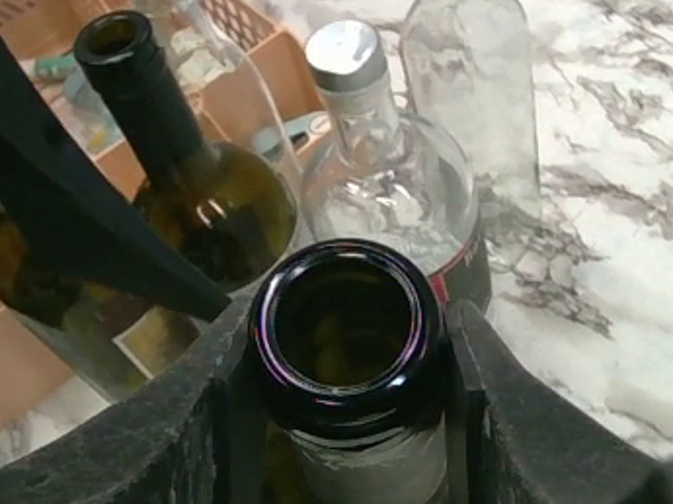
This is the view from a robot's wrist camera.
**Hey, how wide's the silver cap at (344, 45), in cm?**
approximately 3.1 centimetres

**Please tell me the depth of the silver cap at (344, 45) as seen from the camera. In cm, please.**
approximately 35.9 centimetres

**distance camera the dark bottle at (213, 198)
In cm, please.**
approximately 34.8 centimetres

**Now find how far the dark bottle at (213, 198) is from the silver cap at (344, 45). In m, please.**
approximately 0.084 metres

